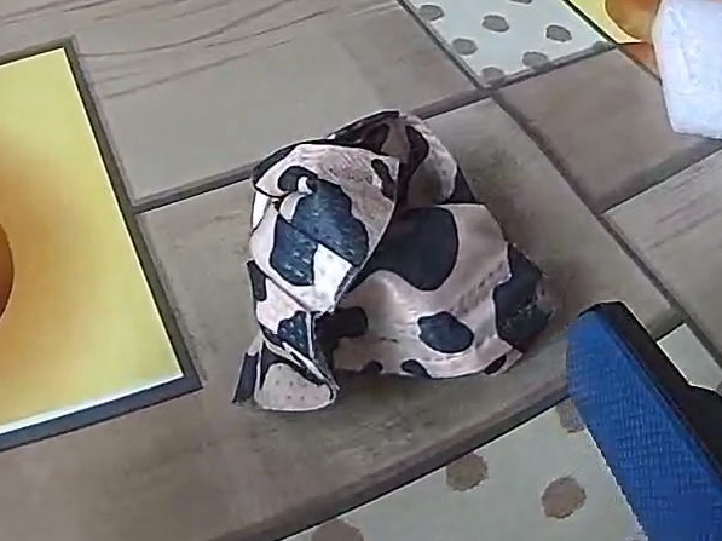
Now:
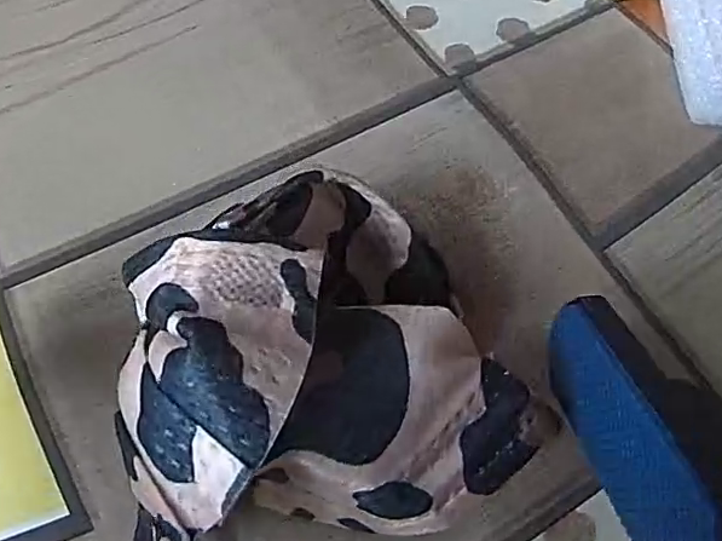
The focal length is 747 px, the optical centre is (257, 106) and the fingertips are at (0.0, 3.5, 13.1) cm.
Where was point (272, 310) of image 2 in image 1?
[366, 185]
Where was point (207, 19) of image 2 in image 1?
[296, 37]
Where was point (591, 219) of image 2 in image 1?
[592, 191]
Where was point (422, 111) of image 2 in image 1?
[463, 111]
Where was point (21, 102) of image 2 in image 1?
[147, 84]
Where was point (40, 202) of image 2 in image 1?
[165, 155]
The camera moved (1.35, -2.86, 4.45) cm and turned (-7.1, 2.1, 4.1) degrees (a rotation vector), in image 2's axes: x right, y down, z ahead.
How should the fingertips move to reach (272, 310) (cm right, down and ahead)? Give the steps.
In image 1: (366, 185)
Lens distortion: small
With the camera's turn undone = (366, 185) rotated by (7.1, -2.1, -4.1) degrees = (340, 85)
Disparity in y = 85 - 310 = -225 px
Pixels from centre = 85 - 106 = -21 px
Depth = (focal length × move down - pixels from centre × move ahead) / disparity = (747 × (-2.86) - (-21) × 4.45) / (-225) = (-2136.42 - (-93.45)) / (-225) = -2042.97 / (-225) = 9.1 cm
Right of the camera = (x - centre x) × depth / focal length = (272 - 257) × 9.1 / 747 = 0.2 cm
Down from the camera = (y - centre y) × depth / focal length = (310 - 106) × 9.1 / 747 = 2.5 cm
Offset = (right, down, depth) - fingertips = (0.2, 2.5, 9.1) - (0.0, 3.5, 13.1) = (0.2, -1.0, -4.0) cm
Would closing now pinch that exact spot? no
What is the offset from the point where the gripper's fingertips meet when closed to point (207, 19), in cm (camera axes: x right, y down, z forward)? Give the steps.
In image 1: (296, 37)
Lens distortion: small
With the camera's turn undone = (296, 37) rotated by (7.1, -2.1, -4.1) degrees = (261, -59)
Disparity in y = -59 - 19 = -78 px
Pixels from centre = -59 - 106 = -165 px
Depth = (focal length × move down - pixels from centre × move ahead) / disparity = (747 × (-2.86) - (-165) × 4.45) / (-78) = (-2136.42 - (-734.25)) / (-78) = -1402.17 / (-78) = 18.0 cm
Right of the camera = (x - centre x) × depth / focal length = (207 - 257) × 18.0 / 747 = -1.2 cm
Down from the camera = (y - centre y) × depth / focal length = (19 - 106) × 18.0 / 747 = -2.1 cm
Offset = (right, down, depth) - fingertips = (-1.2, -2.1, 18.0) - (0.0, 3.5, 13.1) = (-1.2, -5.6, 4.9) cm
Would closing now pinch that exact spot? no
